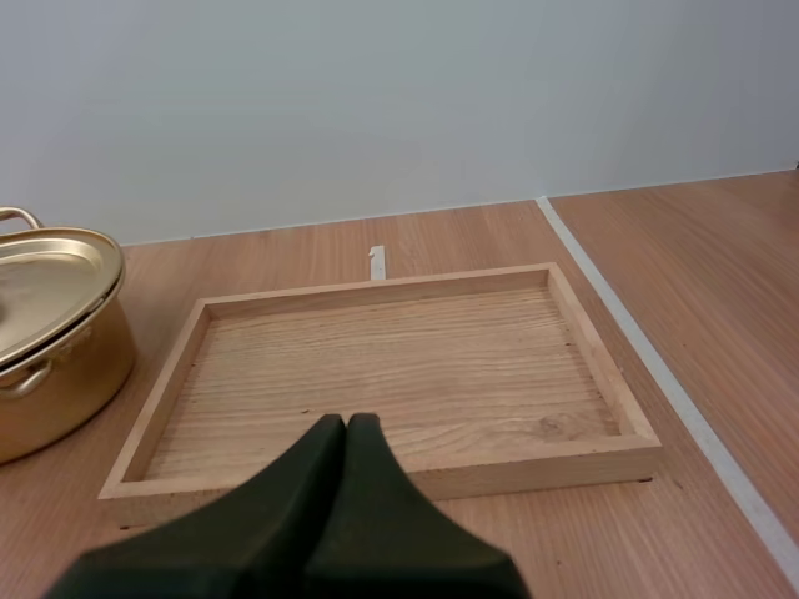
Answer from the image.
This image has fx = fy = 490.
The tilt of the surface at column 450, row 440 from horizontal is 0°.
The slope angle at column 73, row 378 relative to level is 75°.
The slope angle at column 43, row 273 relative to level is 11°.
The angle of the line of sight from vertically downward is 54°.
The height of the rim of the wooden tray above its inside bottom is 16 millimeters.
